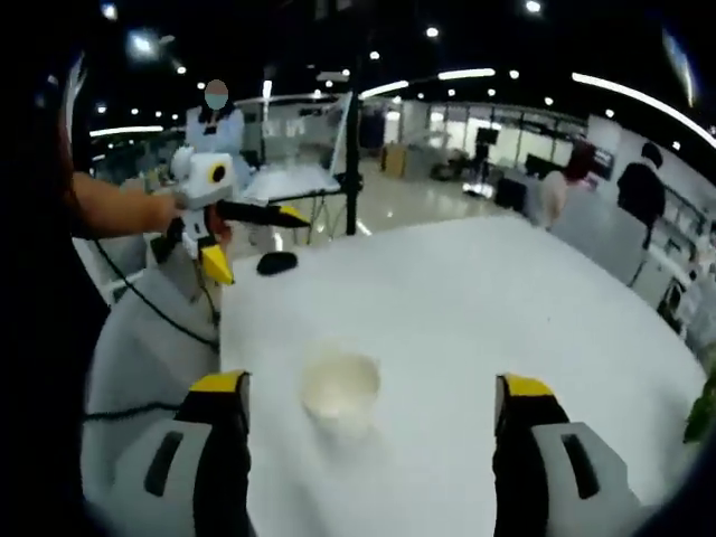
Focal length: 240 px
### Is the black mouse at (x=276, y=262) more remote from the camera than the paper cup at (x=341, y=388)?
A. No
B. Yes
B

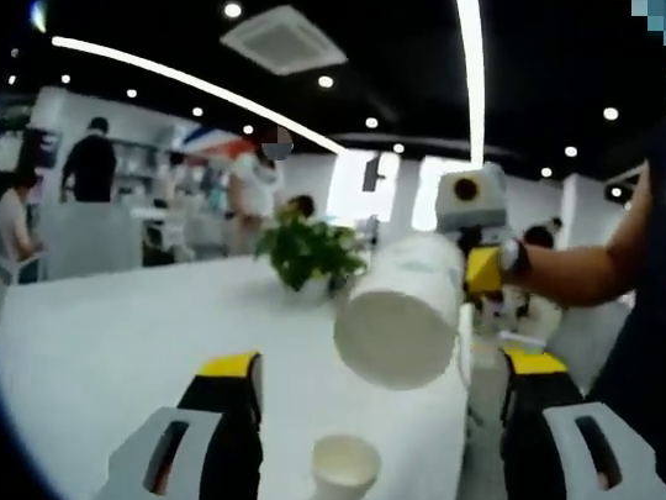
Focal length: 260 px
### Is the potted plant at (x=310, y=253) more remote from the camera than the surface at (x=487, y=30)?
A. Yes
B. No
B

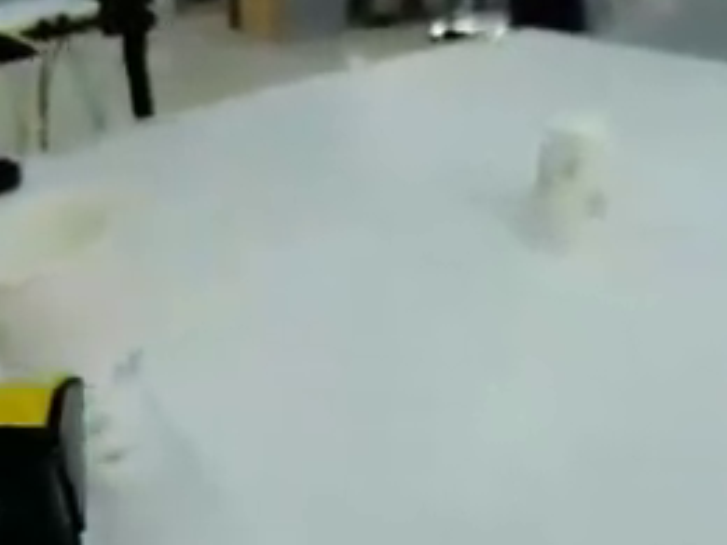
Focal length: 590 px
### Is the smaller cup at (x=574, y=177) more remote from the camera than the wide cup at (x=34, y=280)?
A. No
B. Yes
B

